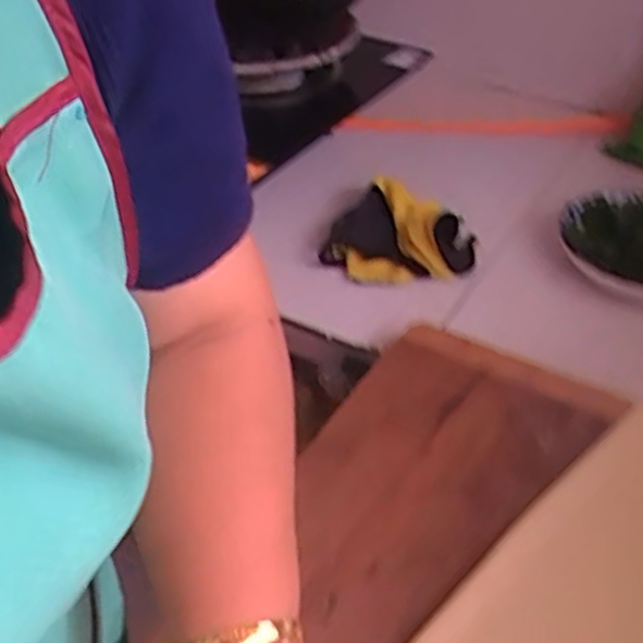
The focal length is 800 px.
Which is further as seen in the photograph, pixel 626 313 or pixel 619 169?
pixel 619 169

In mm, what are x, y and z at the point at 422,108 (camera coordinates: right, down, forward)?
(142, -298, 1113)

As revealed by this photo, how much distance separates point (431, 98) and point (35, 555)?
101.2cm

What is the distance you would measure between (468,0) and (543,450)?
685 mm

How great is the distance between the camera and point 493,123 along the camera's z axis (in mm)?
1065

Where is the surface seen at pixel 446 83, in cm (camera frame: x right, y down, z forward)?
(17.4, -33.0, 110.3)

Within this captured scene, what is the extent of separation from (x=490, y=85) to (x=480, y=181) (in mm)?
144

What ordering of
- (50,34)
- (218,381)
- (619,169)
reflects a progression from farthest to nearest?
(619,169) → (218,381) → (50,34)

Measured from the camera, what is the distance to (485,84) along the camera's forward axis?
107.6cm

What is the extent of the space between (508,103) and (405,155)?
0.152 meters

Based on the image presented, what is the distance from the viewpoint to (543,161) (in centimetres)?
98.5

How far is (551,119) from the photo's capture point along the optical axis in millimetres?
1022

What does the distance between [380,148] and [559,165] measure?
257 millimetres

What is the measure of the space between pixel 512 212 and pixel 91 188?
80.8cm

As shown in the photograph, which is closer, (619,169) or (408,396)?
(408,396)

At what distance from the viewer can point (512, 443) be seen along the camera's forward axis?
2.006 ft

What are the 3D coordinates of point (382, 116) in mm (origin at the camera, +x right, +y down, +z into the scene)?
(86, -289, 1125)

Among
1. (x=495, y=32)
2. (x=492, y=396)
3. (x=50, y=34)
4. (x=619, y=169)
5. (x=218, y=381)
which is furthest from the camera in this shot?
(x=495, y=32)

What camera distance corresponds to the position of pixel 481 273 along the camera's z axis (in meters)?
0.978

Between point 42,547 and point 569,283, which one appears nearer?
point 42,547

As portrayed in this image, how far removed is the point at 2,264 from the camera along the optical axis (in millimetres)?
177

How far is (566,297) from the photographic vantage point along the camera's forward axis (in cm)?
84.1

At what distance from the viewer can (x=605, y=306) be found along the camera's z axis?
0.794 meters
